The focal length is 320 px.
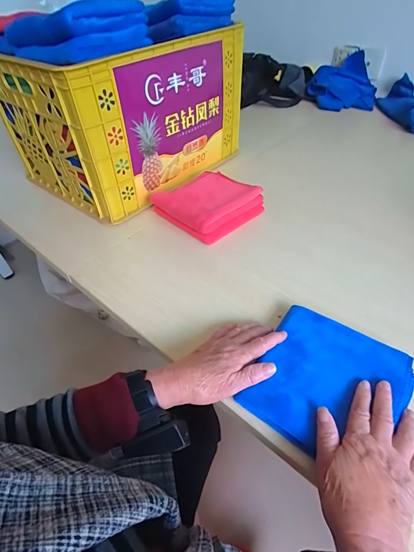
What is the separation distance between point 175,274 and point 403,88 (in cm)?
123.8

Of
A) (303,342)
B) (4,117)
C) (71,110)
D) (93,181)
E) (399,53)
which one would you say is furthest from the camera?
(399,53)

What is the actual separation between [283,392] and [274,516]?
0.820 m

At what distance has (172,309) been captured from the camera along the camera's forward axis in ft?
1.645

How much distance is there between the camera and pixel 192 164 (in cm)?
80.9

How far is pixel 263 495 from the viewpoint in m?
0.964

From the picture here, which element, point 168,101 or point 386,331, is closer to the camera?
point 386,331

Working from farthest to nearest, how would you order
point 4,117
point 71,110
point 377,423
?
point 4,117, point 71,110, point 377,423

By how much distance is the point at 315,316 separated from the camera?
0.448m

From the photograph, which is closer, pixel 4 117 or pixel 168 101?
pixel 168 101

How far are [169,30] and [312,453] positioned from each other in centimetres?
83.4

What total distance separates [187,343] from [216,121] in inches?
23.66

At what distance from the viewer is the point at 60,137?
61.9 cm

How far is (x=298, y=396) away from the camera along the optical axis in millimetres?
364

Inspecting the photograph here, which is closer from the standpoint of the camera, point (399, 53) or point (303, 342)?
point (303, 342)

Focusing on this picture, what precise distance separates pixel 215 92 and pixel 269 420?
72.2 cm

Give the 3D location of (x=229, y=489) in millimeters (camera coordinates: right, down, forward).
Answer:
(70, 655, 974)

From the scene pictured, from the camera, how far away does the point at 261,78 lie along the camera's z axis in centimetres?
135.8

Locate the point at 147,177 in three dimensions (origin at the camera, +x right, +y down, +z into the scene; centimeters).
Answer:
(-13.2, -21.7, 70.5)

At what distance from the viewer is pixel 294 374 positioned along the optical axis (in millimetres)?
385

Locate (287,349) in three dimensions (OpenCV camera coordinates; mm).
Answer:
(103, 95, 411)

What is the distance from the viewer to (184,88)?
68.1cm

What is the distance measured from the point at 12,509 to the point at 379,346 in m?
0.410
